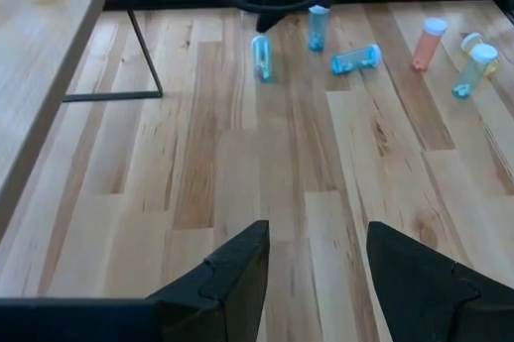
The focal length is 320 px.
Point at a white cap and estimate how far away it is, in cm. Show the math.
Position in the image: (483, 51)
Endpoints: (470, 53), (497, 53)
Size in pixels = 497 − 470 = 27 px
Physical size ≈ 2.8 cm
Depth = focal length × physical size / size in pixels = 320 × 2.8 / 27 = 33.2 cm
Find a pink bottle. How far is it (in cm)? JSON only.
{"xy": [435, 28], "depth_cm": 37.6}
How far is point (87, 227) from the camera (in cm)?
29.3
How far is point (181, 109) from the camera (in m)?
0.38
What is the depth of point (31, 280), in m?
0.27
